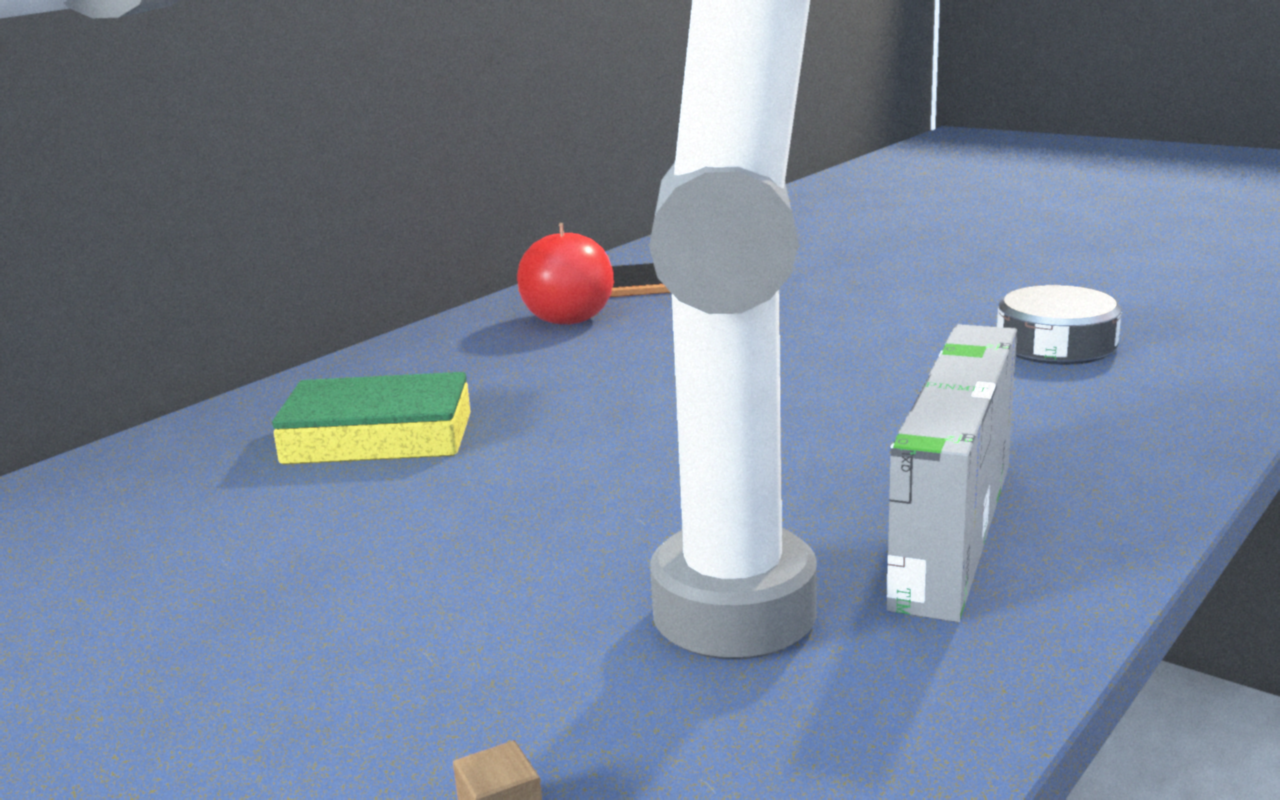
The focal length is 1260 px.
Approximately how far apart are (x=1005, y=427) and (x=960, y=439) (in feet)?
0.463

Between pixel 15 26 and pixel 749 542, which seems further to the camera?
pixel 15 26

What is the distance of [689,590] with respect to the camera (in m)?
0.566

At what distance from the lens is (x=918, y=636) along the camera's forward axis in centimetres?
58.2

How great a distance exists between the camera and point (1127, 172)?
1442 mm

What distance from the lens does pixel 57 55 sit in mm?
812

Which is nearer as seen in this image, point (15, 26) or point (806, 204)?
point (15, 26)

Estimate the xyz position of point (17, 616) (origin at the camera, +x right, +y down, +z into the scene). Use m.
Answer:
(-0.317, 0.110, 0.642)

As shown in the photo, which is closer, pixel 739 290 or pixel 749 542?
pixel 739 290

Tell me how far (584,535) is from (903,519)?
189mm

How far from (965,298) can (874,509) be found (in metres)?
0.396

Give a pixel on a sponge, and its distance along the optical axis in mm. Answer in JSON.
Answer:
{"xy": [373, 418], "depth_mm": 788}

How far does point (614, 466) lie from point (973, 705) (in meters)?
0.301

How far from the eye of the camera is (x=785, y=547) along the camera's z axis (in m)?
0.595

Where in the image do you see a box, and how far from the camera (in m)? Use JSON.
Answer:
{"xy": [950, 473], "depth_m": 0.564}

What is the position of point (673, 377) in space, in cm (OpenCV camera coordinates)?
(2.4, -1.6, 90.9)

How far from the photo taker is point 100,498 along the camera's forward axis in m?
0.769

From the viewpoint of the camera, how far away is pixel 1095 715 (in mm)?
527

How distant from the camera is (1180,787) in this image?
157.5cm
